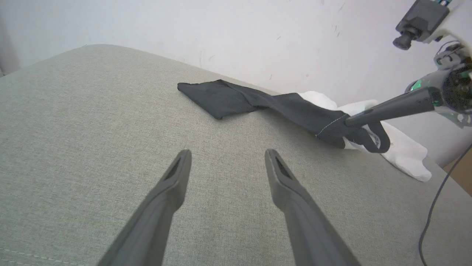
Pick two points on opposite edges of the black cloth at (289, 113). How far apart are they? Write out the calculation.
Actual size: about 35.9 cm
Endpoints: (177, 87), (388, 137)
Size in pixels = sqrt((388 - 177)^2 + (137 - 87)^2) = 217 px
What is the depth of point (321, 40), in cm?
58.7
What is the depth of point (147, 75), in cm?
36.8
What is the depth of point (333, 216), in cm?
24.2
